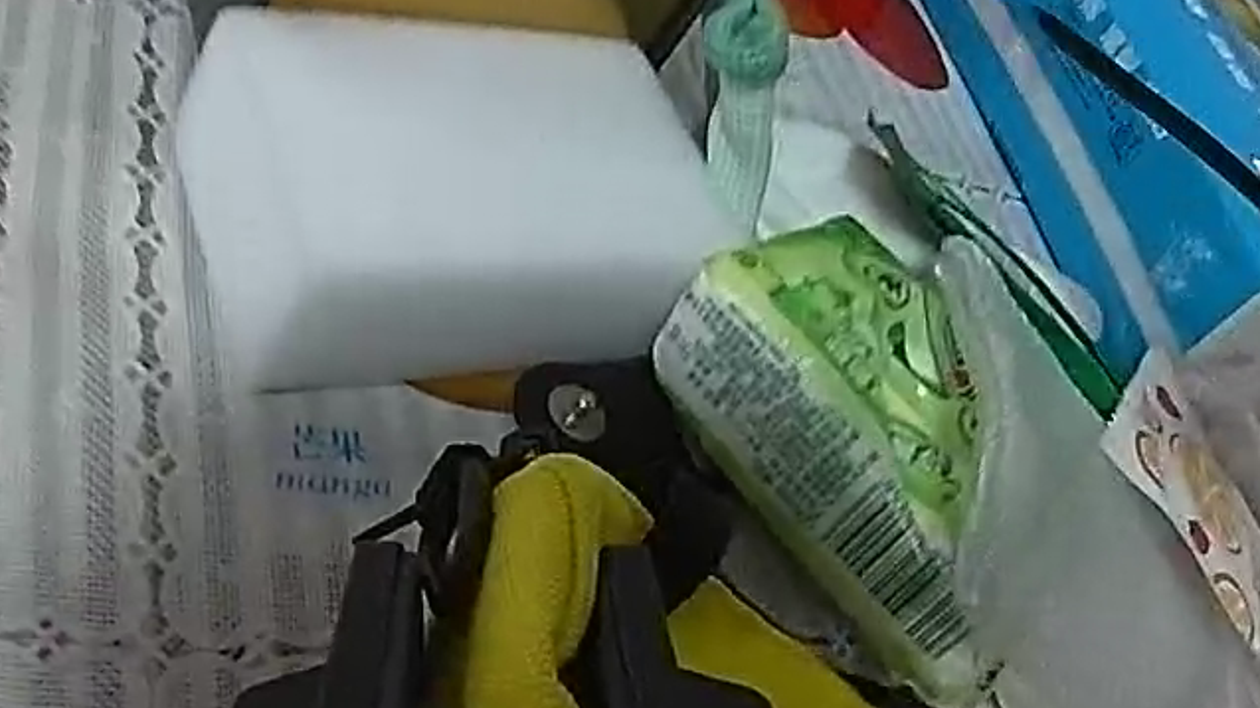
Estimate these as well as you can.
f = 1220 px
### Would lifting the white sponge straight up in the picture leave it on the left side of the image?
yes

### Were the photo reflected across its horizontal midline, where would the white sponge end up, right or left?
left

